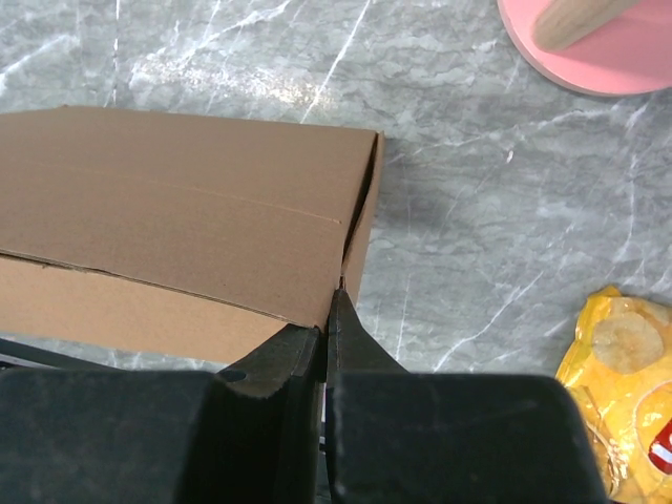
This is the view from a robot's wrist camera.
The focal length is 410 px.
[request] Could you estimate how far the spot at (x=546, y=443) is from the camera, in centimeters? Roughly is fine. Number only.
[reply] 3
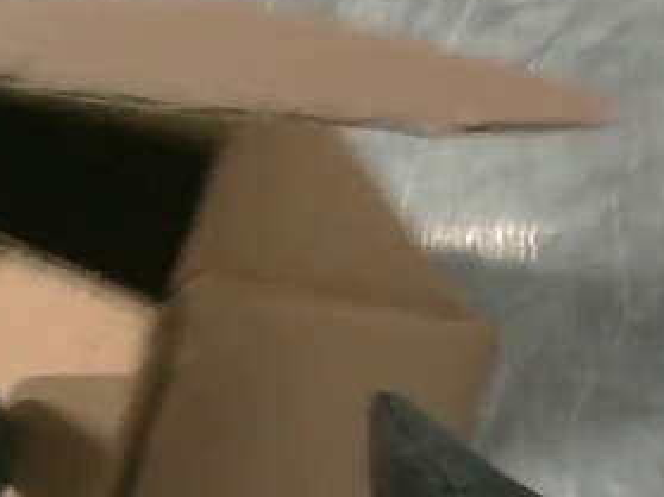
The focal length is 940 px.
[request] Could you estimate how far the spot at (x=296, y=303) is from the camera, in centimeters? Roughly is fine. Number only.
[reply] 17
